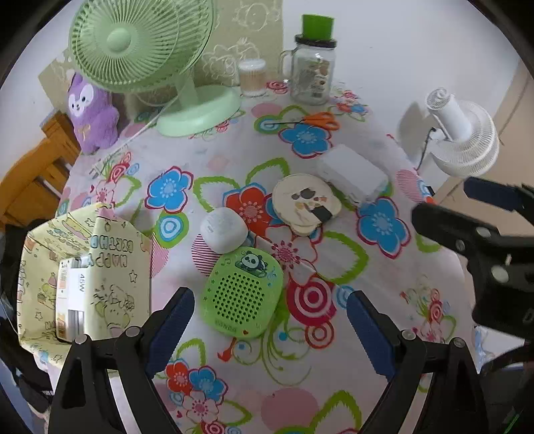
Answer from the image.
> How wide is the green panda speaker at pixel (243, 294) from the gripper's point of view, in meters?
Approximately 0.07 meters.
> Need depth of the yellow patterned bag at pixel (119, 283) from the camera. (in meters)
Approximately 0.14 meters.
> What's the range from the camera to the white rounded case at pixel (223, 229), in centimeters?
Approximately 20 centimeters.
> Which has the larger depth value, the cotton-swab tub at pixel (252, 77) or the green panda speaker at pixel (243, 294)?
The cotton-swab tub.
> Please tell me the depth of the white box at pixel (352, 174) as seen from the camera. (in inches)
Approximately 9 inches.
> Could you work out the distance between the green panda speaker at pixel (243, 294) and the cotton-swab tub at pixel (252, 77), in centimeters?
Approximately 38 centimeters.
